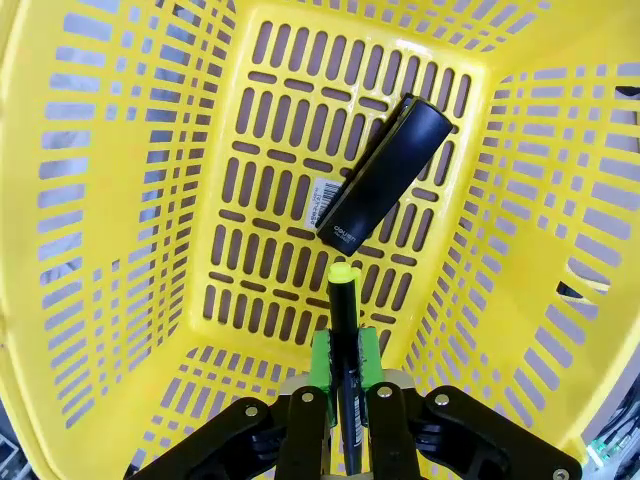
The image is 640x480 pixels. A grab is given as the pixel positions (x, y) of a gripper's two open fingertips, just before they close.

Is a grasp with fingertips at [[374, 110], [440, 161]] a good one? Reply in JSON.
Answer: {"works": true}

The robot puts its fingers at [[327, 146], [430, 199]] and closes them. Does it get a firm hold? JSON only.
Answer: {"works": true}

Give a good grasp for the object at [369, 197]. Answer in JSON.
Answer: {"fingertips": [[348, 150], [410, 194]]}

